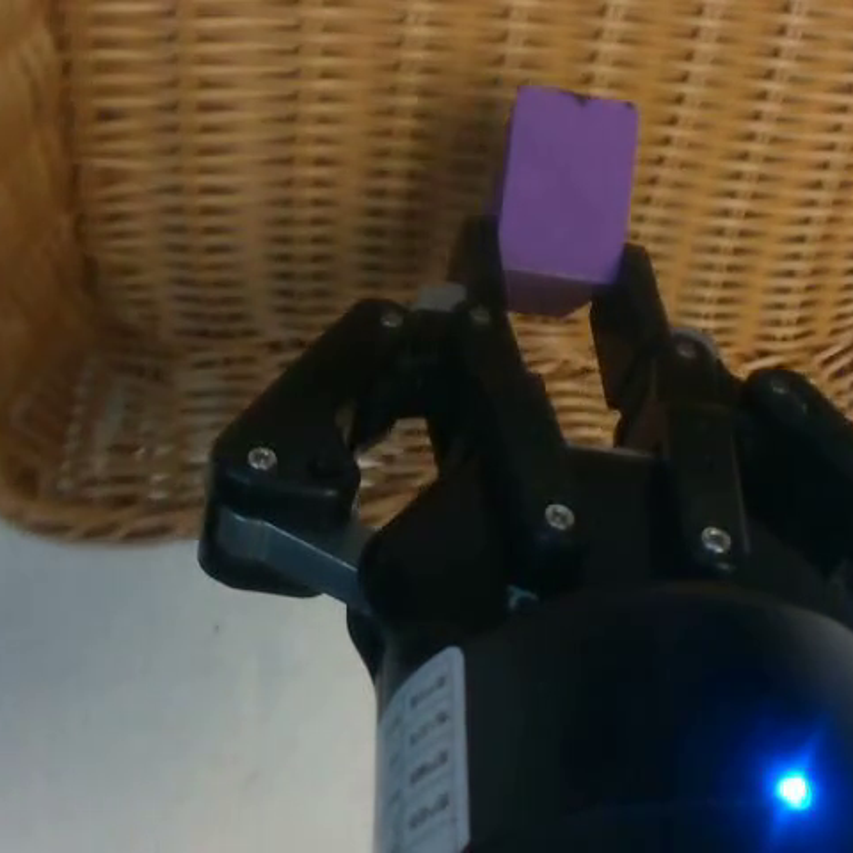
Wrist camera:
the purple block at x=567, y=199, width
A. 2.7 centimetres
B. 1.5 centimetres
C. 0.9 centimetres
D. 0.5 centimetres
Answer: A. 2.7 centimetres
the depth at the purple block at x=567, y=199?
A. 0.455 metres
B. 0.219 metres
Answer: B. 0.219 metres
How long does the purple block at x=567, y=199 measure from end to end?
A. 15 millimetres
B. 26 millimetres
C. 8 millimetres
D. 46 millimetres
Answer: D. 46 millimetres
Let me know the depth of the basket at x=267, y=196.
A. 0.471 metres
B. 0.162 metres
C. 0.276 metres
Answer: C. 0.276 metres
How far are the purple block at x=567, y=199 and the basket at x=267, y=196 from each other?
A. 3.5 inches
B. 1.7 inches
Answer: A. 3.5 inches
